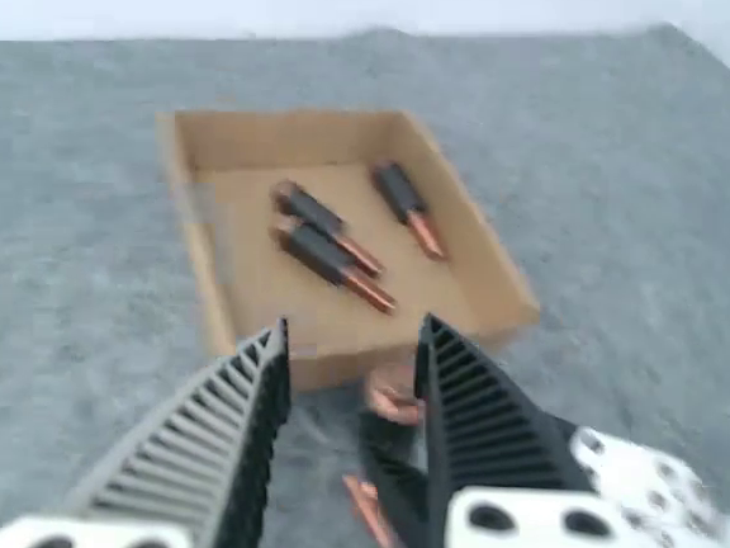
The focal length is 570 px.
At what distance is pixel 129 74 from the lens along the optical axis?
0.403 meters

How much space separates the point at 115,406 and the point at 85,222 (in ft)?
0.345

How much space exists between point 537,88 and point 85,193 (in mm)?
410

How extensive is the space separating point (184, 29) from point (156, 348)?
32.3 centimetres

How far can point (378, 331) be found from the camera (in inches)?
11.71

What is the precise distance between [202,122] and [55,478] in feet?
0.633

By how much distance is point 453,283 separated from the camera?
1.096 feet

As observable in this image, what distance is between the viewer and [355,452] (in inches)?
10.01

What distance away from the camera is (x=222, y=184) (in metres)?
0.340

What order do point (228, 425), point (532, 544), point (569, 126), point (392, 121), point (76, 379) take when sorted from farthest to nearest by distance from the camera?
point (569, 126), point (392, 121), point (76, 379), point (228, 425), point (532, 544)

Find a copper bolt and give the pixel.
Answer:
[393,393]

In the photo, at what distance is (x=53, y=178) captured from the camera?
0.314 m

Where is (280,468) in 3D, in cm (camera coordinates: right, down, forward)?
(-3.5, 8.2, 24.2)

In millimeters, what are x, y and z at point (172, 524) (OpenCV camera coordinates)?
(-26, 34, 77)

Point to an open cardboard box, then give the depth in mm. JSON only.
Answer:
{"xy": [250, 302], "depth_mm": 291}

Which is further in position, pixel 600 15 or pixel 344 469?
pixel 600 15

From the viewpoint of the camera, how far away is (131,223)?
0.306 m

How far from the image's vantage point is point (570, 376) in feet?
1.074

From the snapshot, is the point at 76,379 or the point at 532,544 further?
the point at 76,379
